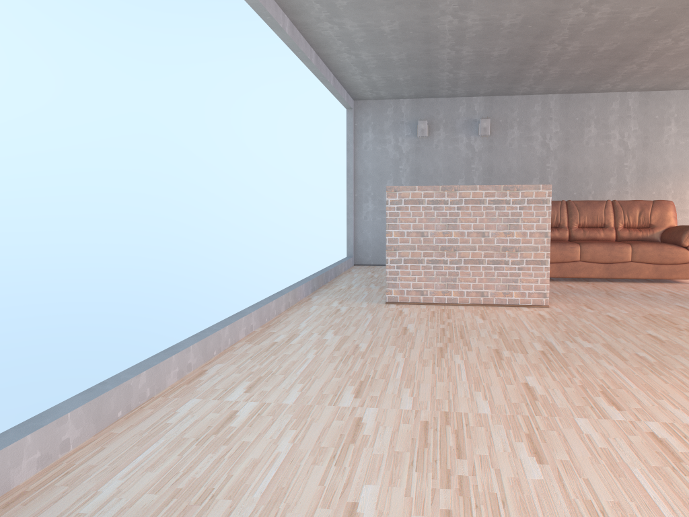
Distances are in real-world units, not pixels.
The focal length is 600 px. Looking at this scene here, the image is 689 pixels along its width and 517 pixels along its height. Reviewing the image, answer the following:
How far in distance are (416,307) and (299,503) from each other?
3523mm

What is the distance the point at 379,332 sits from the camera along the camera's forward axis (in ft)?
13.6

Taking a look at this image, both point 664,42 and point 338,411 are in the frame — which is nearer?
point 338,411

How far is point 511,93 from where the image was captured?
332 inches

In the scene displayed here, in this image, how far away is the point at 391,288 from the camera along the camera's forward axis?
5.36m

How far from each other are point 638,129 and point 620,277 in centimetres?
265

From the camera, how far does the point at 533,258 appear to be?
5.15 metres

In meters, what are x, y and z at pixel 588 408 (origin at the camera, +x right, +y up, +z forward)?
(1.04, -0.64, 2.55)

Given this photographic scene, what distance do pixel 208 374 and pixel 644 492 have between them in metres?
2.07

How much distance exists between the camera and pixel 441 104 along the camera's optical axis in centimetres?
871

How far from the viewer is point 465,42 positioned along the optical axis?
229 inches

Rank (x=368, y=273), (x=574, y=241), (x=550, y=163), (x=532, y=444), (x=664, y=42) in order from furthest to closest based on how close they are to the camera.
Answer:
1. (x=550, y=163)
2. (x=368, y=273)
3. (x=574, y=241)
4. (x=664, y=42)
5. (x=532, y=444)

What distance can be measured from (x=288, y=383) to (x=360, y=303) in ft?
8.34

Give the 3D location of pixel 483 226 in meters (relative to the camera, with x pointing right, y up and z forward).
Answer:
(1.21, 0.28, 5.19)

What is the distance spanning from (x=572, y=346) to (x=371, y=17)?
10.3ft

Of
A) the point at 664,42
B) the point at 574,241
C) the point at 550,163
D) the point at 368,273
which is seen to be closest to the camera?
the point at 664,42

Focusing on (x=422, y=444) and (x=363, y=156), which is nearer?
(x=422, y=444)

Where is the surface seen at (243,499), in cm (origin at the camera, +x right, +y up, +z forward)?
(-30, -71, 176)

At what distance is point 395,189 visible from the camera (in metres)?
5.29

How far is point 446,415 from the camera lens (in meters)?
2.47

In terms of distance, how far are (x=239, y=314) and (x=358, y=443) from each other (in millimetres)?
2085

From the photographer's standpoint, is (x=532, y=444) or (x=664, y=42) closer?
(x=532, y=444)

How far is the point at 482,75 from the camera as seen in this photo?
23.8 ft
